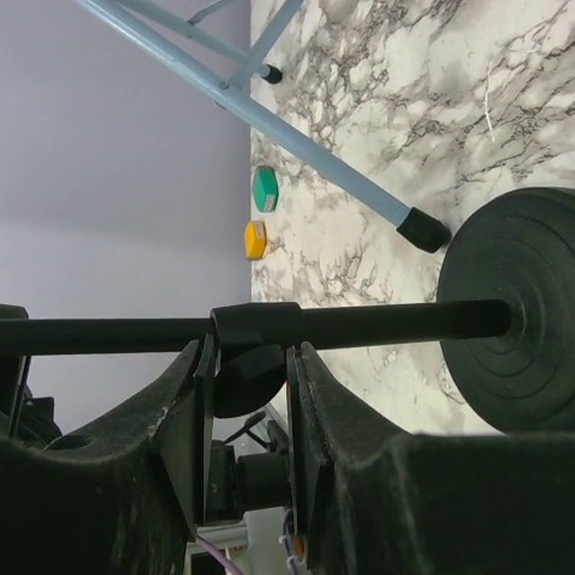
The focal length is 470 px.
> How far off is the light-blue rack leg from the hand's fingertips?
156 mm
